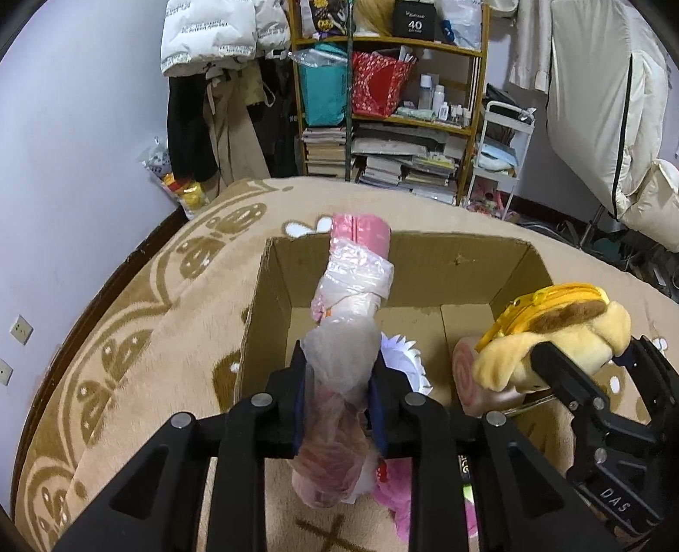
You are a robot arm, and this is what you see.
Point (144,152) further away than point (265,270)? Answer yes or no. -> yes
is point (458,366) further away than 50 cm from cam
Answer yes or no. -> no
Find the depth of the beige patterned carpet at pixel (136,327). -> 29.1 cm
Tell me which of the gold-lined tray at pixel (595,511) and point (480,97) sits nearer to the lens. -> not in the image
